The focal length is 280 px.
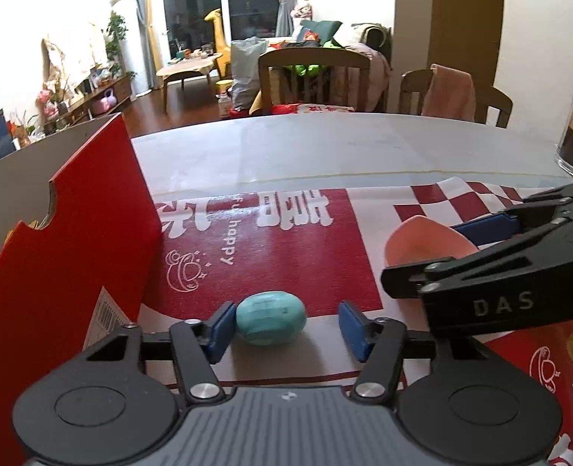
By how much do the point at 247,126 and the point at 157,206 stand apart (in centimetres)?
19.7

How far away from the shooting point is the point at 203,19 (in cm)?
341.7

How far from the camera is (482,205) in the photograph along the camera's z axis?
0.714 feet

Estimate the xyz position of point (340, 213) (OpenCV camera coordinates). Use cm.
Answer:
(4.5, -1.7, 23.3)

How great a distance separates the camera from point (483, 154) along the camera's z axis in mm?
325

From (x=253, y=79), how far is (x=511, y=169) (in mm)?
2162

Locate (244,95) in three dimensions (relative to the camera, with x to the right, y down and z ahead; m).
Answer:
(-0.348, -1.142, 2.132)

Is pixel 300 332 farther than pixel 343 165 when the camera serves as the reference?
No

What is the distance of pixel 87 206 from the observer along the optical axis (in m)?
0.12

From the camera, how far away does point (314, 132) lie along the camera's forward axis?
0.36m

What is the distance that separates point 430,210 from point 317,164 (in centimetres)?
12.8

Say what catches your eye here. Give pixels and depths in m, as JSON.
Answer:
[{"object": "small teal egg", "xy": [272, 318], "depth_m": 0.141}]

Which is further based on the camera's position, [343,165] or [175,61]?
[175,61]

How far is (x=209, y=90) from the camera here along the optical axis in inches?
127.83

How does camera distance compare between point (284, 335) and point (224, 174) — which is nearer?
point (284, 335)

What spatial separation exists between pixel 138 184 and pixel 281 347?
149 millimetres

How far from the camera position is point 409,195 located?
250mm

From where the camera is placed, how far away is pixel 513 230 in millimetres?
142
